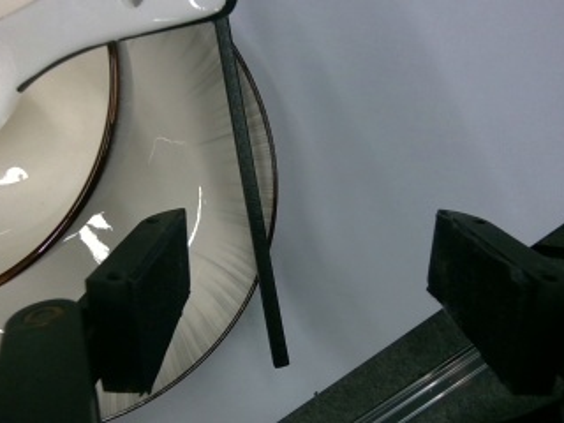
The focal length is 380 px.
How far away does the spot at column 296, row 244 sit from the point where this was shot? 6.9 inches, roughly.
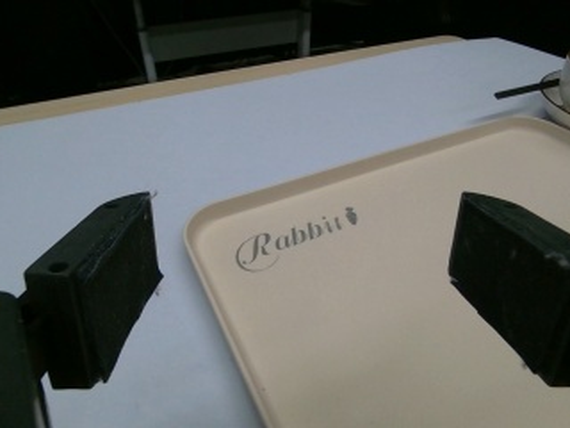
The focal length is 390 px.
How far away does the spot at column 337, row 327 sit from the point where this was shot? 8.9 inches, roughly.
